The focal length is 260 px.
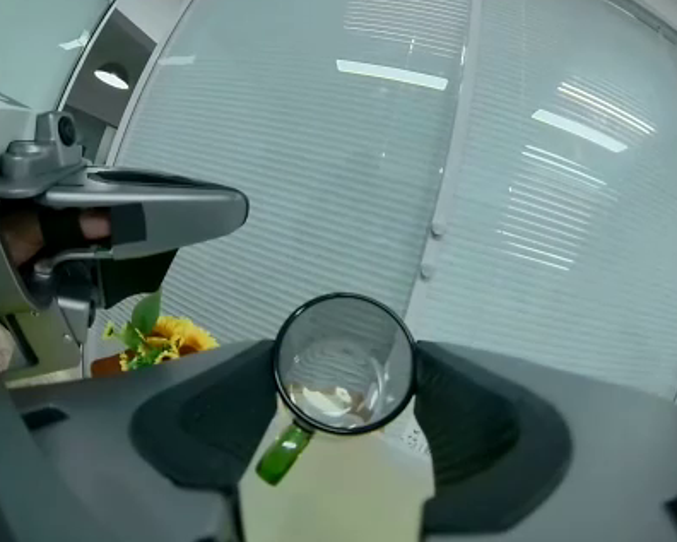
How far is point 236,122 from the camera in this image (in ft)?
1.95

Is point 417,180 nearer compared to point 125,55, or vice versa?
point 417,180

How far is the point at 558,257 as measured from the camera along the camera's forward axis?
0.51m

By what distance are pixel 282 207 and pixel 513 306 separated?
0.59 metres

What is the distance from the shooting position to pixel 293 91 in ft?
1.84

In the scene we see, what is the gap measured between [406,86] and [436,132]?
14.5cm

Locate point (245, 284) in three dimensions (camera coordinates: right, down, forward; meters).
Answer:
(-0.230, 0.038, 0.630)

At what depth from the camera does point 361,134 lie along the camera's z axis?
54.9 centimetres

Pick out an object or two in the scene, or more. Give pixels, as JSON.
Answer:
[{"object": "green handle", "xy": [281, 450]}, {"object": "cup", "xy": [346, 365]}]

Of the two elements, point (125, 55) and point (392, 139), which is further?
point (125, 55)

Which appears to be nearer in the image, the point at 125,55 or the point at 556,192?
the point at 556,192

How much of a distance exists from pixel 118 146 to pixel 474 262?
1123 mm

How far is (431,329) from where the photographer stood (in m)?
0.56

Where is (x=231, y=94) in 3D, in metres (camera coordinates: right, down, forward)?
(-0.310, -0.482, 0.588)

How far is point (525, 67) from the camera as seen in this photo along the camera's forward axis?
17.65 inches

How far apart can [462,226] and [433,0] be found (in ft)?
2.17

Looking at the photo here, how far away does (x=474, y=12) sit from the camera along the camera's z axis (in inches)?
17.27

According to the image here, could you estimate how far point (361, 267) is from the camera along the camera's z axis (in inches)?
23.03
